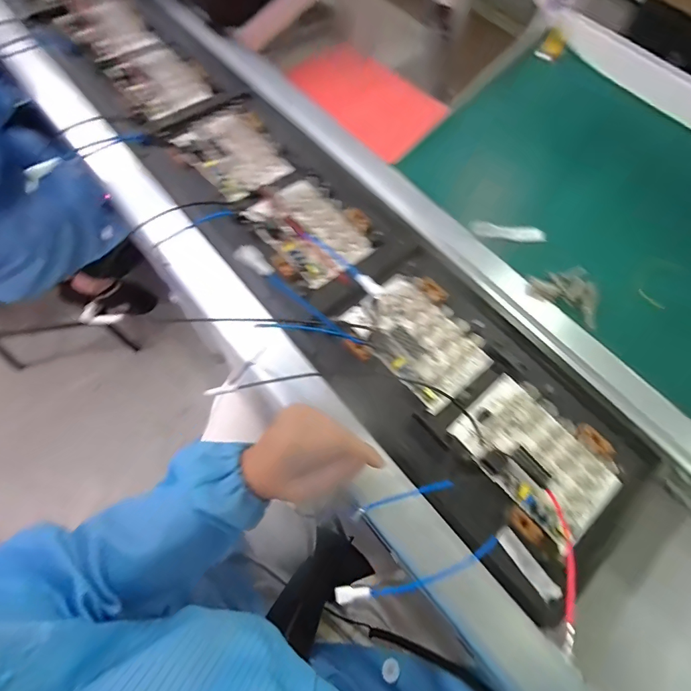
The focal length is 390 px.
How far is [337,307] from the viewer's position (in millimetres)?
413

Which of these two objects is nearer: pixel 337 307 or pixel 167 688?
pixel 167 688

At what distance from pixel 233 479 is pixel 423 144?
46.6 centimetres

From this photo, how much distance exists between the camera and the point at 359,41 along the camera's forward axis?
79.3cm

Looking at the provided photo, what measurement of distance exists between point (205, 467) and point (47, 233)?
2.217 ft

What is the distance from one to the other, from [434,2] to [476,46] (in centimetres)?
16.0

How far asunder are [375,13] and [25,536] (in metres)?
0.966

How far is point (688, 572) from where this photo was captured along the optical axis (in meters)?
0.435

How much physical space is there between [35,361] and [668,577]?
1.451m

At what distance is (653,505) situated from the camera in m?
0.468

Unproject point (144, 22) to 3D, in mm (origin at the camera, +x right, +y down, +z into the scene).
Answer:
(-313, -505, 605)

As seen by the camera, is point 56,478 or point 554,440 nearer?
point 554,440

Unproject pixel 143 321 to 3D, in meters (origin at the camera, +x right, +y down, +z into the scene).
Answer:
(-0.604, -0.071, 1.158)

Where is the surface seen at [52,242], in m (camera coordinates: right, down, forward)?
(-0.570, -0.201, 0.753)

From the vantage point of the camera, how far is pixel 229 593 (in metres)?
0.394

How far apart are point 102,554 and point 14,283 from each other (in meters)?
0.742

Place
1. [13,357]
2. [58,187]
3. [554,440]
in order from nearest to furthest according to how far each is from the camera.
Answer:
[554,440] → [58,187] → [13,357]

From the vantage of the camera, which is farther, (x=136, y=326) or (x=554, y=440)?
(x=136, y=326)

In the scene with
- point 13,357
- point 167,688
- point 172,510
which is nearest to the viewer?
point 167,688

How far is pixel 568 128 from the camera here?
19.00 inches

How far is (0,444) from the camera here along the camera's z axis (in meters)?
1.082

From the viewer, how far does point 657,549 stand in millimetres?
455

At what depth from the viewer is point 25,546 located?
1.034 ft
